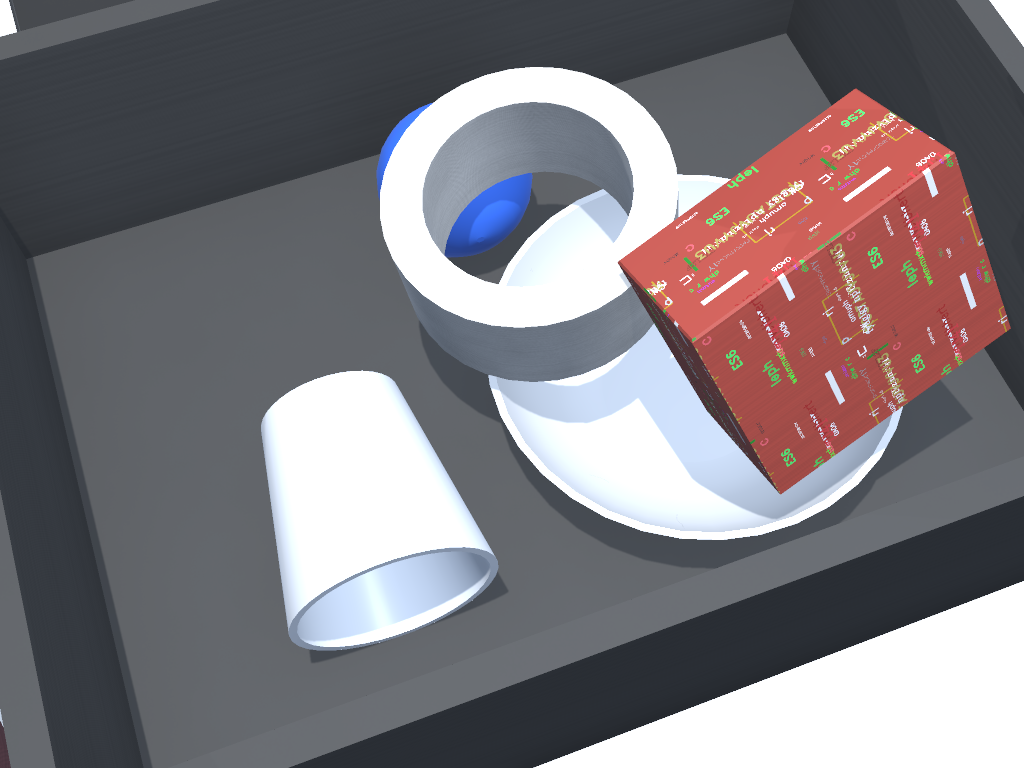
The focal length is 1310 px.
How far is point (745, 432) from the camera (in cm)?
43.2
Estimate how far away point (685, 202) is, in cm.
55.9
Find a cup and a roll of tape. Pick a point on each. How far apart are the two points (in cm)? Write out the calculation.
Cup: pixel (365, 516), depth ≈ 44.4 cm
Roll of tape: pixel (498, 149), depth ≈ 50.5 cm
Gap in the image plane ≈ 14.3 cm
Depth gap = 50.5 - 44.4 = 6.1 cm
Distance = √(gap in the image plane² + depth gap²) = √(14.3² + 6.1²) = 15.5 cm
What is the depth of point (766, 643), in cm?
44.4
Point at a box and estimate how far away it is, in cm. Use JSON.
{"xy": [822, 286], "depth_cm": 40.9}
